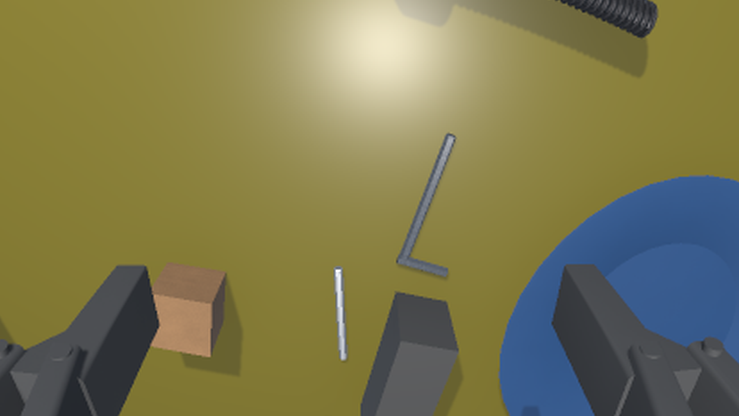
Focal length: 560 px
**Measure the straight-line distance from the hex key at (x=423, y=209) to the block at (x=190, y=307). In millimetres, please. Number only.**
131

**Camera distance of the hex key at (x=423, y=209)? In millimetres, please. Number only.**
287

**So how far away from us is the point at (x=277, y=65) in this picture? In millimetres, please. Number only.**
263

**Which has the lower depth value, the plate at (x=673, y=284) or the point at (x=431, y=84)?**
point at (x=431, y=84)

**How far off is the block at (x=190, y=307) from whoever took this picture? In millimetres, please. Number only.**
273

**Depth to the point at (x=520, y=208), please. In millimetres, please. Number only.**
292

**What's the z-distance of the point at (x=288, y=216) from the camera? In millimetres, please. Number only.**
293

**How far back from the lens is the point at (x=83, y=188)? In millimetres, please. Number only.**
284

